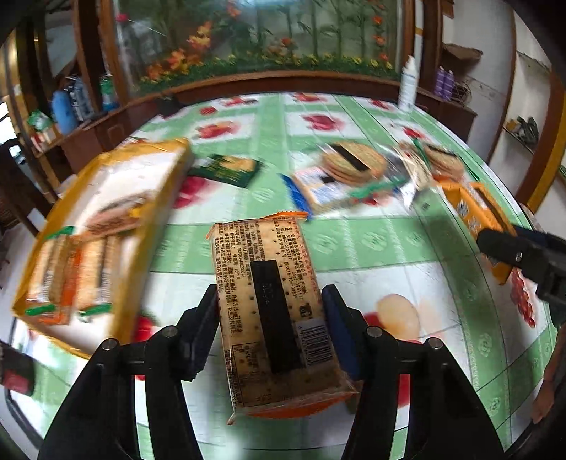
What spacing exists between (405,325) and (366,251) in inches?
2.88

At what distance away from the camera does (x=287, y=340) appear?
0.093 meters

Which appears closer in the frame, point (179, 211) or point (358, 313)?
point (358, 313)

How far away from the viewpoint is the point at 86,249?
163mm

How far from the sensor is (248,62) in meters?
0.960

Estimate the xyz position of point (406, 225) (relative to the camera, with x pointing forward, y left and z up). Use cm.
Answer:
(20.1, -12.8, 0.4)

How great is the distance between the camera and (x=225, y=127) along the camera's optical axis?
378mm

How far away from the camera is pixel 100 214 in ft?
0.577

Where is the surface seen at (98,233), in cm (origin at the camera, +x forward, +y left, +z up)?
(16.7, 18.9, -0.3)

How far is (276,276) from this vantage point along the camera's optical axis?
0.114m

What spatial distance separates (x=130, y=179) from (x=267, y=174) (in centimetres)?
21.3

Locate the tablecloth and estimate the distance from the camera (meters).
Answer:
[389, 244], 0.187 meters

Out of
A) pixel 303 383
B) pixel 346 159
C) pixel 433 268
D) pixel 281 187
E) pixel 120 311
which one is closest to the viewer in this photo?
pixel 303 383

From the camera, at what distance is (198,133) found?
0.368 metres

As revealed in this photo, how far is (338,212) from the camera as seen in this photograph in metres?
0.215

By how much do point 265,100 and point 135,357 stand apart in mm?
579

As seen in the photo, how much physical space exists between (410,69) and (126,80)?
4.838ft

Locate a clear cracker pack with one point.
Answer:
(273, 312)

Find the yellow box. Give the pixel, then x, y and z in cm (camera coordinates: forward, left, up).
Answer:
[101,226], at (16.7, 18.3, 0.4)

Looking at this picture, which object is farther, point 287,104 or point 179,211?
point 287,104
